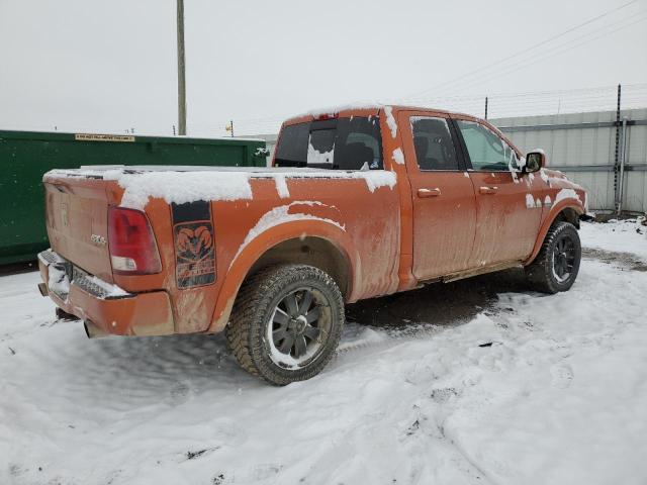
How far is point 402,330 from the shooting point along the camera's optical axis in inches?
158

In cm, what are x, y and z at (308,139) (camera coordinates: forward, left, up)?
(413, 13, 90)

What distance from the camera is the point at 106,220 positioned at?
95.6 inches

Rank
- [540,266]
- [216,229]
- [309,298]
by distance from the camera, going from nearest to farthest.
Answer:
[216,229]
[309,298]
[540,266]

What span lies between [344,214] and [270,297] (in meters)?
0.76

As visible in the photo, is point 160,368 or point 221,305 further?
point 160,368

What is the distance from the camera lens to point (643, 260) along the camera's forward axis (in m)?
6.70

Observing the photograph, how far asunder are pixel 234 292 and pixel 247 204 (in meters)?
0.51

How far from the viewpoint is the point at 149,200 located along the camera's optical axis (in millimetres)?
2377

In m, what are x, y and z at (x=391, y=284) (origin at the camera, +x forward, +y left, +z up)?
(3.54, -0.51, -0.32)

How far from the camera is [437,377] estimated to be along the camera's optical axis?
306cm

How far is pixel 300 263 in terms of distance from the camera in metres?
3.29

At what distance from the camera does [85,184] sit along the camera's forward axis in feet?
8.58

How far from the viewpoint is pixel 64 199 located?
9.81 feet

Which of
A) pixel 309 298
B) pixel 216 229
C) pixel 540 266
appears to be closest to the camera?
pixel 216 229

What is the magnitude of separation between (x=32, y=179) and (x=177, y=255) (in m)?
4.89

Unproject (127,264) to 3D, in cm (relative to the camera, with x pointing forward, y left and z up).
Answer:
(241, 100, -11)

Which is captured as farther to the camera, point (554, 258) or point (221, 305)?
point (554, 258)

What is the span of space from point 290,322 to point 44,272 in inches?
68.0

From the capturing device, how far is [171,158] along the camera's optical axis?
7.19 meters

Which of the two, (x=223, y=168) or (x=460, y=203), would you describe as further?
(x=460, y=203)

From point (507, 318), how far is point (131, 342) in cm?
324

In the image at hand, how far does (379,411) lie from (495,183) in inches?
97.9
